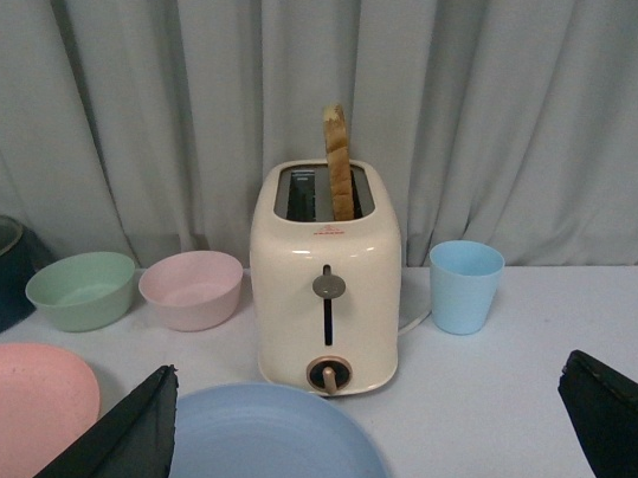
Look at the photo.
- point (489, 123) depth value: 20.6 in
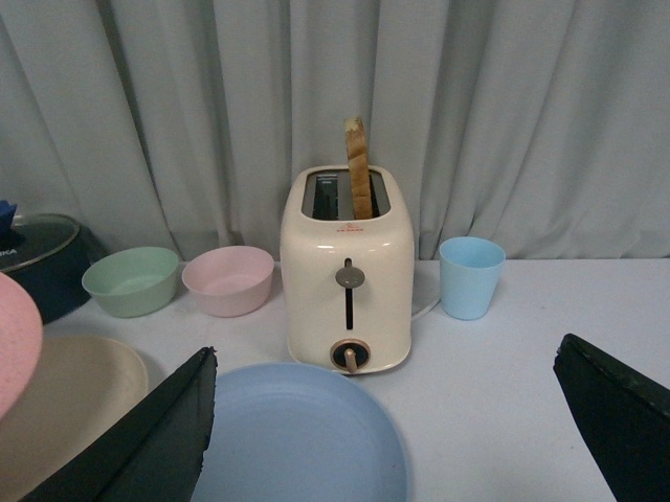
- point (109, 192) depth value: 22.2 in
